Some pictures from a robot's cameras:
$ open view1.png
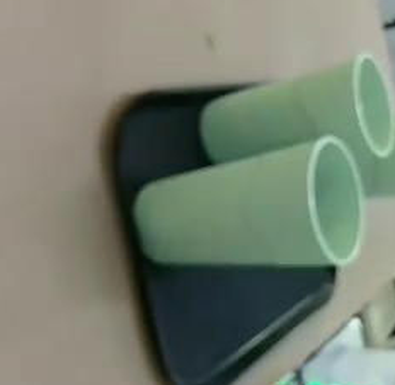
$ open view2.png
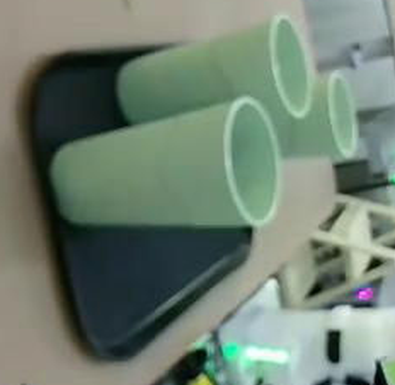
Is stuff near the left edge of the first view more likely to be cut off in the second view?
yes
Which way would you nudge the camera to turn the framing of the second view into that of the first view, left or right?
left
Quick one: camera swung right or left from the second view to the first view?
left
